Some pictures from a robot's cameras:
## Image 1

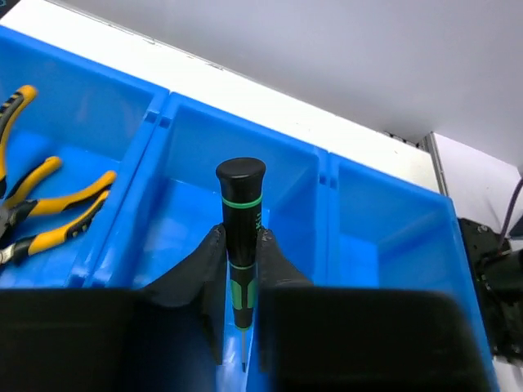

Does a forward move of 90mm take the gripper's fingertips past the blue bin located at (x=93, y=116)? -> No
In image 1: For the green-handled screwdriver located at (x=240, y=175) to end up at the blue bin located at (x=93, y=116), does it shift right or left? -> left
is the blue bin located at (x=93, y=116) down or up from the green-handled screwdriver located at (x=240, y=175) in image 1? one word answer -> up
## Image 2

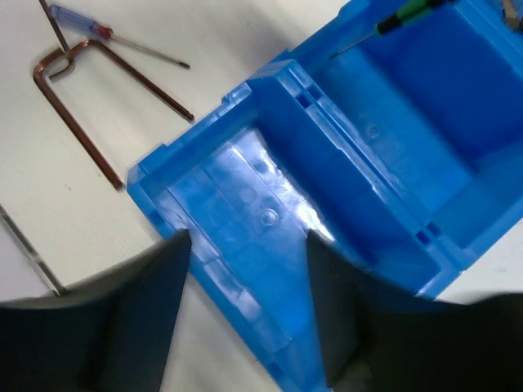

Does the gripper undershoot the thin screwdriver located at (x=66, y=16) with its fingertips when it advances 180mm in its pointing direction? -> Yes
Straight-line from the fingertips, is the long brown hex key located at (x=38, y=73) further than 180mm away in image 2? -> Yes
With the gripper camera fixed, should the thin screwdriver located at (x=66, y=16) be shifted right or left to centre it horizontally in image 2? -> right
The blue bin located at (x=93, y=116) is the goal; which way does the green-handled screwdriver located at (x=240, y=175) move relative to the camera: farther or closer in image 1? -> farther
